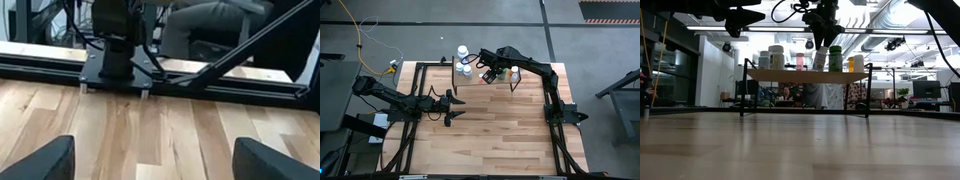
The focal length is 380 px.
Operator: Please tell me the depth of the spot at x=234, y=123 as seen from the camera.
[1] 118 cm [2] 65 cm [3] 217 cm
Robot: 2
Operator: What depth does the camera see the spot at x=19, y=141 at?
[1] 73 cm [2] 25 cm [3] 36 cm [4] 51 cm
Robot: 4
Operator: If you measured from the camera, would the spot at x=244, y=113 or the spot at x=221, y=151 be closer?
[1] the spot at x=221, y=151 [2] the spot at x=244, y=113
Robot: 1
